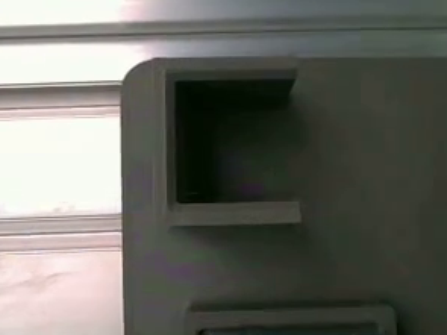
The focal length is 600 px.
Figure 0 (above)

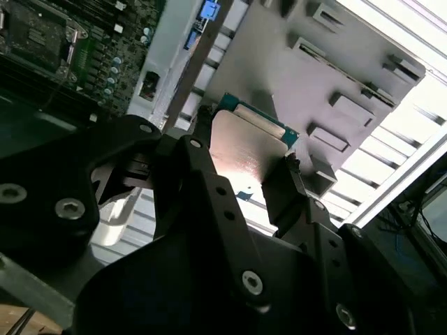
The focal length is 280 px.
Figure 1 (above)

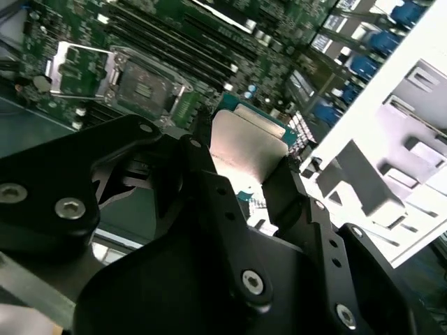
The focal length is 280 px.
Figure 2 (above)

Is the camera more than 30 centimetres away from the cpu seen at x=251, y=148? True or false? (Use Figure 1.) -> False
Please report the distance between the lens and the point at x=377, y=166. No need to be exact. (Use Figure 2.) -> Approximately 40 centimetres
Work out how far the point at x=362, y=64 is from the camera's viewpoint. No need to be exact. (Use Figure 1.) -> Approximately 32 centimetres
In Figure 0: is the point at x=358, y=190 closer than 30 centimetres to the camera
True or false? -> True
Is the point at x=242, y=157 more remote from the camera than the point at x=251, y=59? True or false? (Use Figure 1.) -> False
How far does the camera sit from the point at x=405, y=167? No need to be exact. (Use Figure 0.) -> Approximately 17 centimetres
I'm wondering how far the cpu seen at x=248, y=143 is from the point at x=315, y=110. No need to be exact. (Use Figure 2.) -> Approximately 11 centimetres
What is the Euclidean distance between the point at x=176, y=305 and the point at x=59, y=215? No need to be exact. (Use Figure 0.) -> Approximately 4 centimetres
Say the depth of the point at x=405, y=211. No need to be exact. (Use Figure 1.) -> Approximately 140 centimetres
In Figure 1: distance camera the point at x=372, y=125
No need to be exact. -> Approximately 36 centimetres
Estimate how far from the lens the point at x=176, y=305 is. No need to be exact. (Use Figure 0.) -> Approximately 17 centimetres
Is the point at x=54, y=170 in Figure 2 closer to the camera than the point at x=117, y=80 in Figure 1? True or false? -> True
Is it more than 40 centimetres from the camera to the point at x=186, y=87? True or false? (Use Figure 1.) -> False
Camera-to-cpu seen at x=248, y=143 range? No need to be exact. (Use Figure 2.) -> Approximately 14 centimetres
